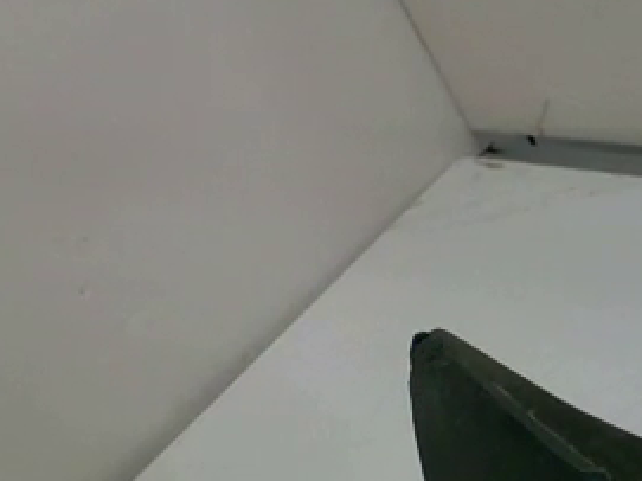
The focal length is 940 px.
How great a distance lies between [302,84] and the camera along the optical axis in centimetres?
97.1

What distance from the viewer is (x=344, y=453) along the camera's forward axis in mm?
809

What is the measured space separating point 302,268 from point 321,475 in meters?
0.270

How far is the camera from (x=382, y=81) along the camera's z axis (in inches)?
40.64

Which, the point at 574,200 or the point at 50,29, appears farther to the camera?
the point at 574,200

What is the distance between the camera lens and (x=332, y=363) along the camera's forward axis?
36.03 inches

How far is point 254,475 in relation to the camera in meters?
0.839

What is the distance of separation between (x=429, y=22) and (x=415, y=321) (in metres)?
0.333

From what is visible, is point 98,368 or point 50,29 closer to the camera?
point 50,29

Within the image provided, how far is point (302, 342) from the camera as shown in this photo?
0.967 meters

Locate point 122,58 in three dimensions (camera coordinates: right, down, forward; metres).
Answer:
(-0.185, -0.169, 0.850)

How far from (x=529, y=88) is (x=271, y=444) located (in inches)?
17.72

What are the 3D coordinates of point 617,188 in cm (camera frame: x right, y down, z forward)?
(27.3, -4.9, 92.1)

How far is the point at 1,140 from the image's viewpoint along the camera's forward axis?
2.609 feet

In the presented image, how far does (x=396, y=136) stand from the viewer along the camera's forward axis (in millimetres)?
1056

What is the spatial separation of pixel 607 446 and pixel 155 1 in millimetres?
820

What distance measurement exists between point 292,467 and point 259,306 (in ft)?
0.699

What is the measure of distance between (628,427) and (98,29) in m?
0.545

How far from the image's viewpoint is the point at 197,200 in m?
0.922

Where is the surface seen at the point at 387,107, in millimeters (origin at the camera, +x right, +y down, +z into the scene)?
(69, -145, 1040)

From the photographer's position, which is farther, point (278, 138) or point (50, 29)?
point (278, 138)
